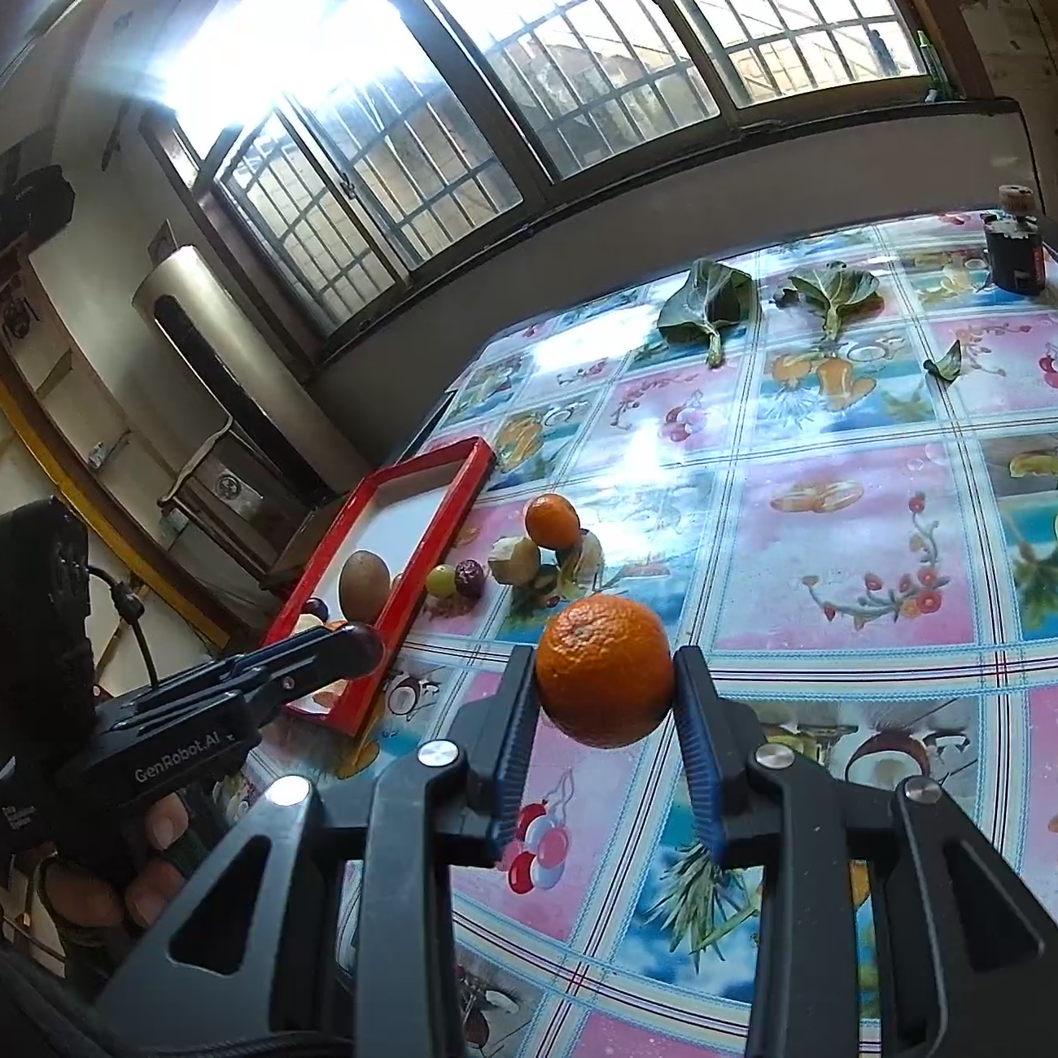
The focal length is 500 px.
Please tell me the depth of the orange near (601, 655) as seen from the camera. In centimetres, please.

About 10.1 cm from the camera.

How wide must the gripper open to fit around the orange near (601, 655), in centimetres?

It's about 2.9 cm across.

